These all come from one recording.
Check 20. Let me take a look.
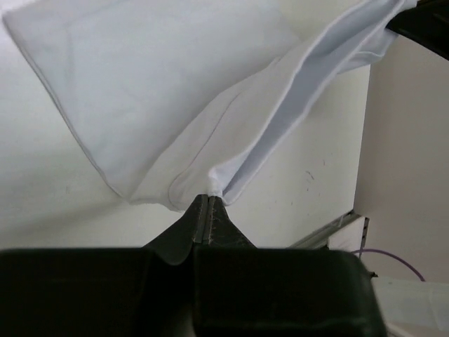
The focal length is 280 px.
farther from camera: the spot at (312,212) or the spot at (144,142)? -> the spot at (312,212)
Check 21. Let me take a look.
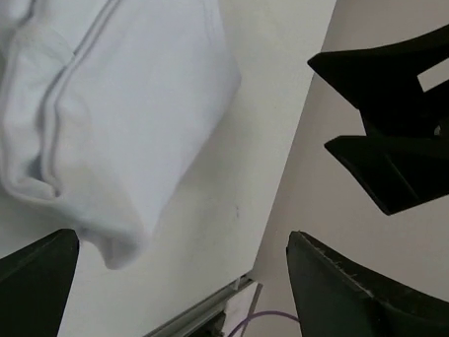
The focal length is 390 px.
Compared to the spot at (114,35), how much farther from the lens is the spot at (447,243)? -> around 538 millimetres
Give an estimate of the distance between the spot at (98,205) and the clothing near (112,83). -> around 66 millimetres
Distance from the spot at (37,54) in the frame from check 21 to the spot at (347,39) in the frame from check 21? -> around 785 millimetres
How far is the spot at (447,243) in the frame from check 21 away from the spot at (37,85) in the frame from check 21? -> around 782 millimetres
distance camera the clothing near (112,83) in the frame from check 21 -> around 206 millimetres
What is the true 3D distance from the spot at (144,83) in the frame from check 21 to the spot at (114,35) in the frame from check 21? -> around 35 millimetres
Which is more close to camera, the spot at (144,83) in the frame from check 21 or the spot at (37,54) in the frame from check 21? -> the spot at (37,54) in the frame from check 21
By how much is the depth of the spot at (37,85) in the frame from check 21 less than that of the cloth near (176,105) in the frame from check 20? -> 151 millimetres
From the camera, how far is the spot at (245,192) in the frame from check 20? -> around 421 millimetres
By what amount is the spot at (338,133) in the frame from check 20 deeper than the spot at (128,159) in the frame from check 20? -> around 292 millimetres
